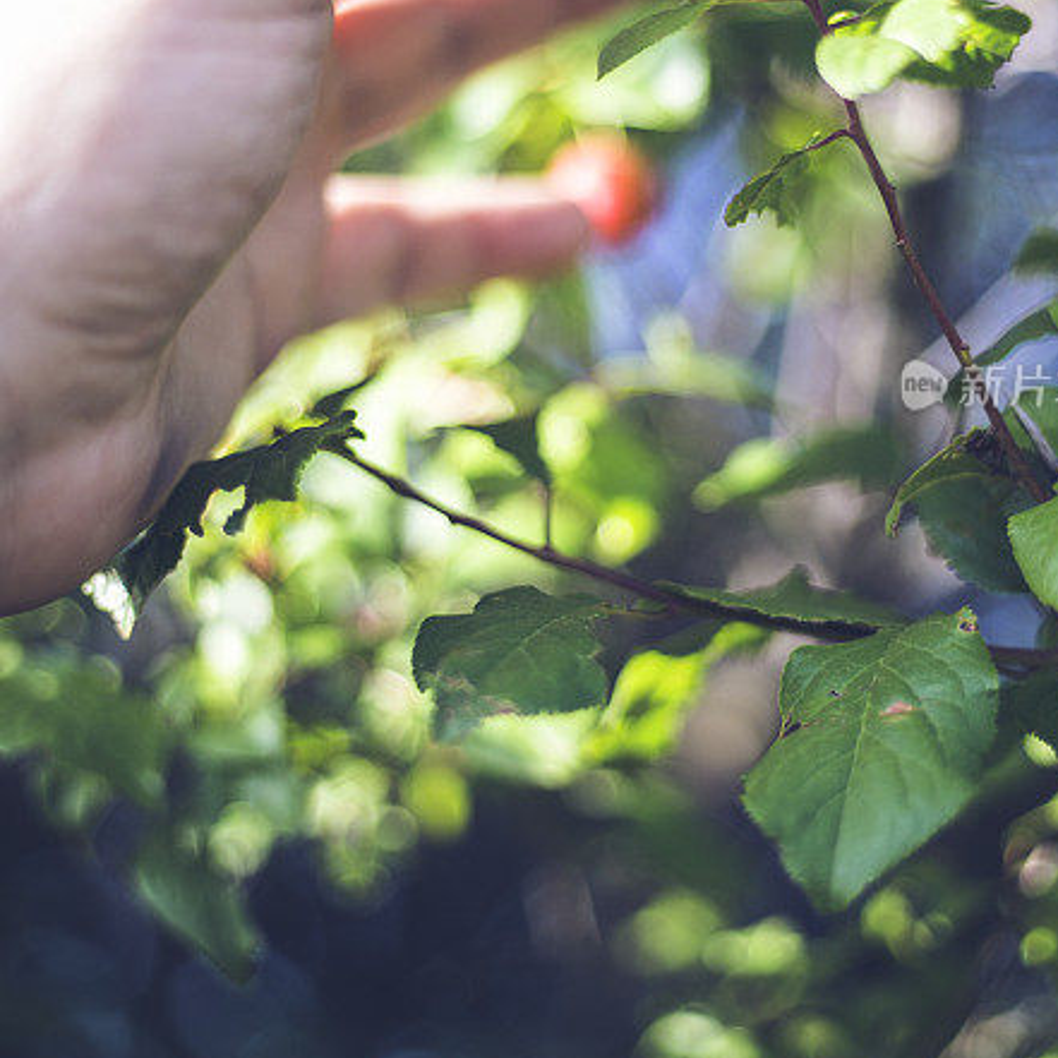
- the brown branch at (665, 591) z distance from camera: 0.278 meters
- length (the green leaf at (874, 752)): 0.045 meters
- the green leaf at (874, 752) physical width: 0.031 meters
